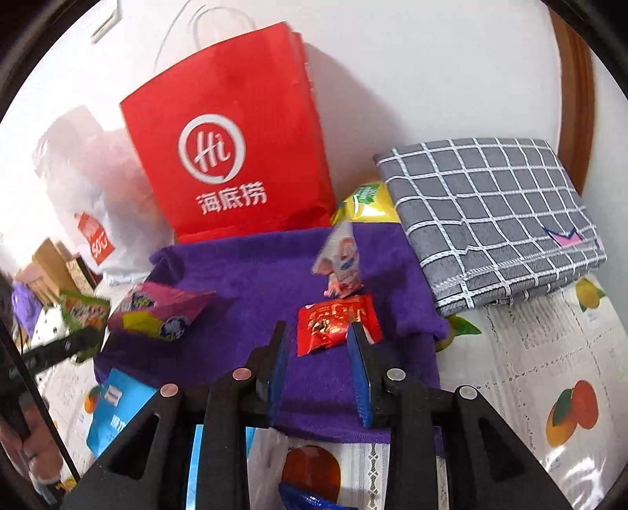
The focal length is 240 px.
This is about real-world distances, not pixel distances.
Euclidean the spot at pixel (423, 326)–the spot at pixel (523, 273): 12.8 cm.
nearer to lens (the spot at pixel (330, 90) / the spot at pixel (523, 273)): The spot at pixel (523, 273).
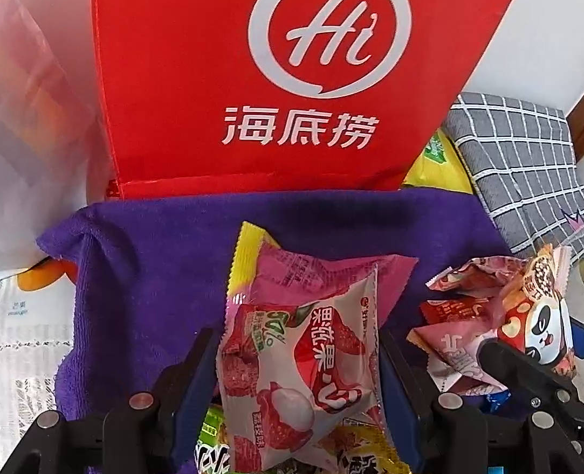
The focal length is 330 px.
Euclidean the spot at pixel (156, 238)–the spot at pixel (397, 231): 18.8 cm.
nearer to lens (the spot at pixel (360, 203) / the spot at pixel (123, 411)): The spot at pixel (123, 411).
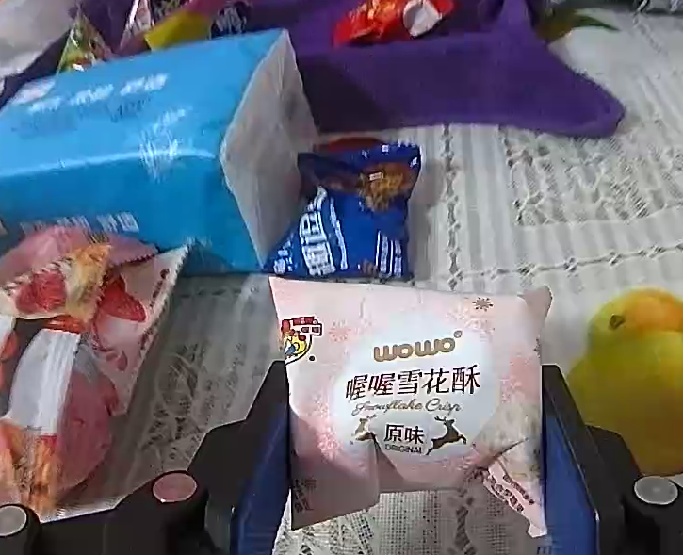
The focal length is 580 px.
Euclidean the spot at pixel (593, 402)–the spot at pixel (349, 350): 8.3 cm.
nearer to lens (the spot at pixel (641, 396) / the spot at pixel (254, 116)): The spot at pixel (641, 396).
